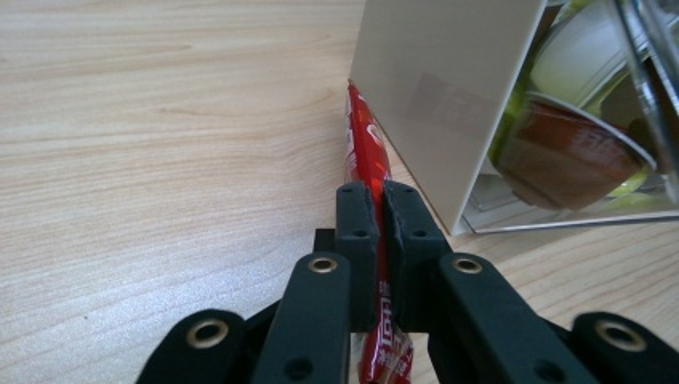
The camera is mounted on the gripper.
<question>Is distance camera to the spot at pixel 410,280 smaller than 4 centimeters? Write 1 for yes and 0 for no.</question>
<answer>0</answer>
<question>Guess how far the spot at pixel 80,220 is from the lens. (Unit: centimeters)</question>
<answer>13.9</answer>
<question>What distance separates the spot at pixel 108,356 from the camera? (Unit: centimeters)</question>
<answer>11.3</answer>
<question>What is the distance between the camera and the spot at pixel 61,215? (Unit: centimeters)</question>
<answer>13.8</answer>
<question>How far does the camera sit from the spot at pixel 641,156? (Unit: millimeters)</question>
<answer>113</answer>
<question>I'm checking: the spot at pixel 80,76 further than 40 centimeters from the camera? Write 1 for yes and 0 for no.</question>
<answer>0</answer>
